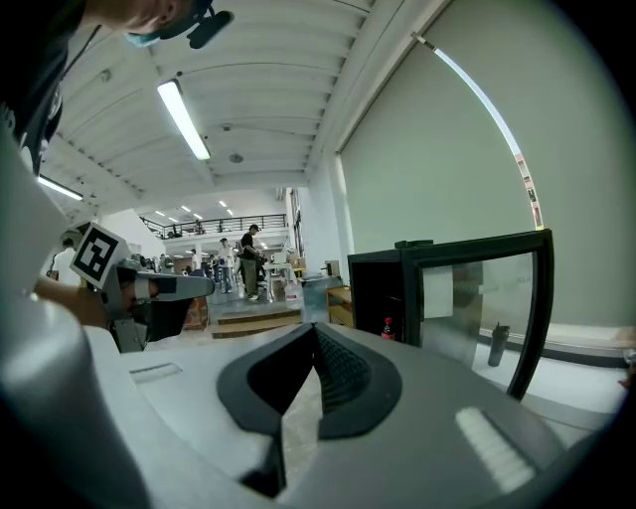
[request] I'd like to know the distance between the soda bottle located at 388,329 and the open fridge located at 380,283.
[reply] 0.199 meters
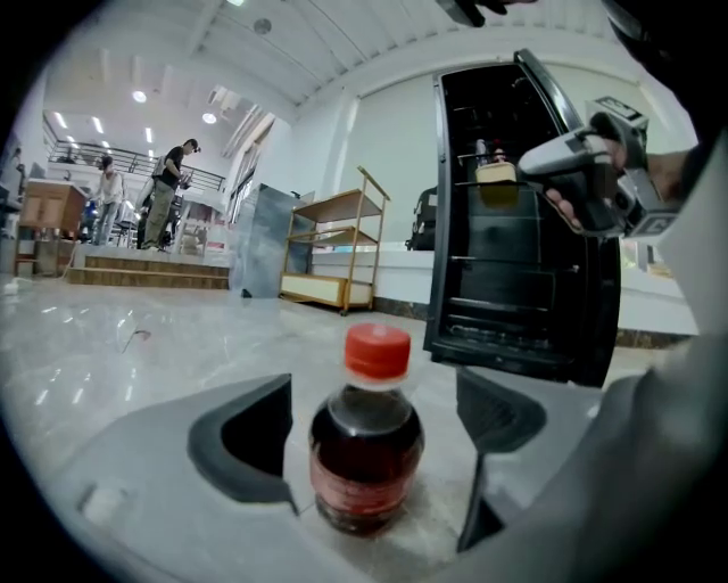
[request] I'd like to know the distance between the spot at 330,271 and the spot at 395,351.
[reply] 1.271 meters
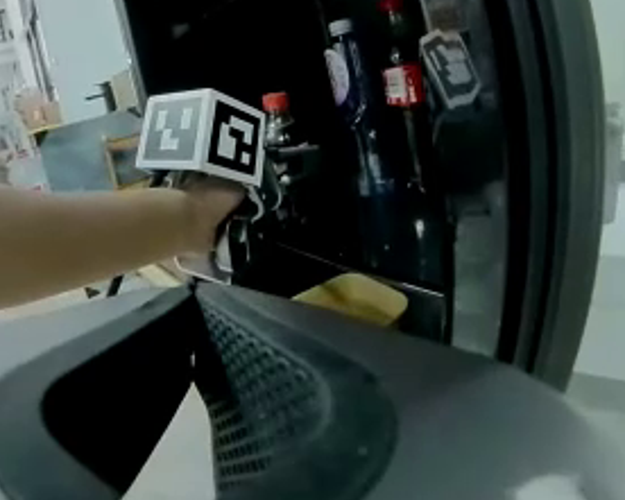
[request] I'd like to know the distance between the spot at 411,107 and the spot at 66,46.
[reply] 2.756 meters
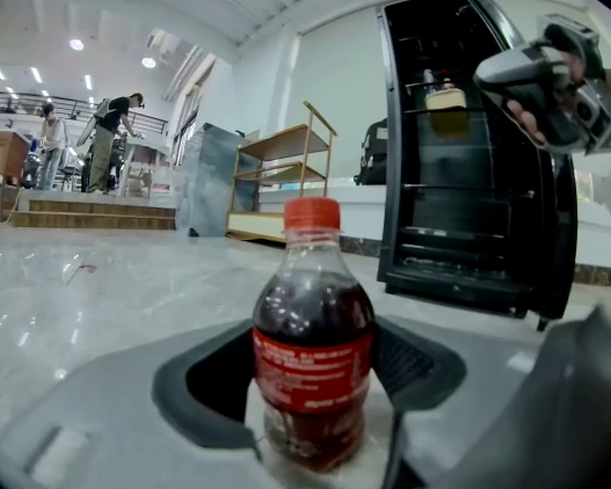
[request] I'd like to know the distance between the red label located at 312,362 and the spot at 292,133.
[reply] 1.045 meters
